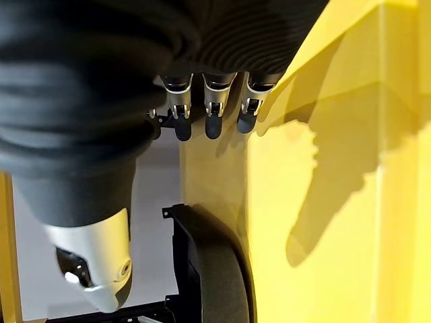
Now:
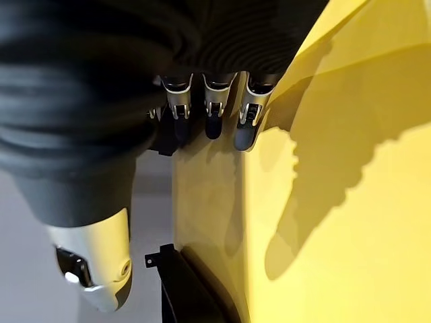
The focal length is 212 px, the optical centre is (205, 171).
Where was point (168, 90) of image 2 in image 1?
on the gripper
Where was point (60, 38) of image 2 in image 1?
on the gripper
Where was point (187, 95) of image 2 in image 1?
on the gripper
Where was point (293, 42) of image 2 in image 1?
on the gripper
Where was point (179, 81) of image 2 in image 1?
on the gripper
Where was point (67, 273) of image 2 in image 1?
on the gripper
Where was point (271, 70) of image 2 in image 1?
on the gripper
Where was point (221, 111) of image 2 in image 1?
on the gripper
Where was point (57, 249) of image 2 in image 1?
on the gripper
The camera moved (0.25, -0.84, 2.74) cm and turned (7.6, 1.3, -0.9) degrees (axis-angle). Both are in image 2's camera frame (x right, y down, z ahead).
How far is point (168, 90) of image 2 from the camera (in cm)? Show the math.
Same point in image 1: it moves with the camera, so can't triangulate
Depth by eye ~ 13.7 cm
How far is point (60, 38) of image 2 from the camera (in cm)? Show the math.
Same point in image 1: it moves with the camera, so can't triangulate
Depth by eye ~ 3.8 cm
